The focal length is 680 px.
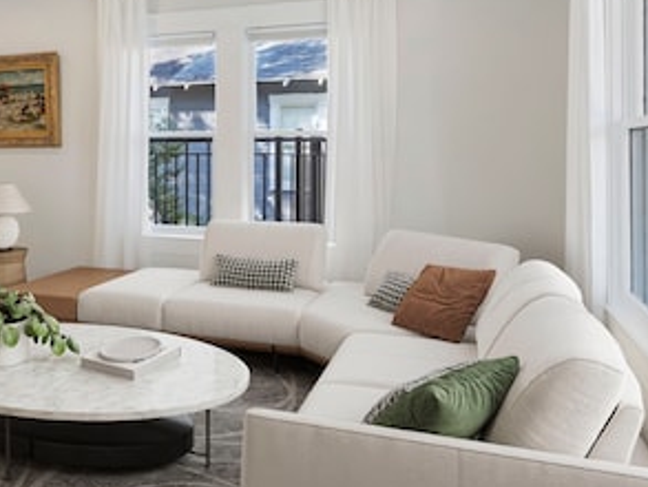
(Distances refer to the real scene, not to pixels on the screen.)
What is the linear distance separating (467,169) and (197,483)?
8.87 ft

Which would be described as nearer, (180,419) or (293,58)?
(180,419)

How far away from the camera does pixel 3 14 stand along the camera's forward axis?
507cm

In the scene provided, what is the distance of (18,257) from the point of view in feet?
15.8

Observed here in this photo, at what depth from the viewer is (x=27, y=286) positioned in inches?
170

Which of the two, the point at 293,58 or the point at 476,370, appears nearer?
the point at 476,370

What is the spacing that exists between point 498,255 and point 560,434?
6.56ft

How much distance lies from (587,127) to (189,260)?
9.60 ft

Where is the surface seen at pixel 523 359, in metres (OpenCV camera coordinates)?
(0.56, 0.32, 2.14)

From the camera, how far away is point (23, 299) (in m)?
2.80

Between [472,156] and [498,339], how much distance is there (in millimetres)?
2069

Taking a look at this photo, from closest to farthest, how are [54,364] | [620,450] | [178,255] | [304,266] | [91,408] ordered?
[620,450] → [91,408] → [54,364] → [304,266] → [178,255]

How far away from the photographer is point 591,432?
5.85 ft

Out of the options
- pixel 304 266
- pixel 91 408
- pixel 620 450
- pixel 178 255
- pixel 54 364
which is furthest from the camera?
pixel 178 255

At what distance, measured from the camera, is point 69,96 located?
16.5 ft

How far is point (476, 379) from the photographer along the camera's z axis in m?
1.96

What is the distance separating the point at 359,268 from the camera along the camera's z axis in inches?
179

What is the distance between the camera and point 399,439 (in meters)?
1.72

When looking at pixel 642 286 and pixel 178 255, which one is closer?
pixel 642 286

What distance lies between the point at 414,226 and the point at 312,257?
80cm

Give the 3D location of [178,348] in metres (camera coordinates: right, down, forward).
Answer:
(-0.64, 0.44, 2.91)

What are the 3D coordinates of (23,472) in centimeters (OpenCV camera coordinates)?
(-116, 87, 259)

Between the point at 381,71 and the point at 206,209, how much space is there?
1677mm
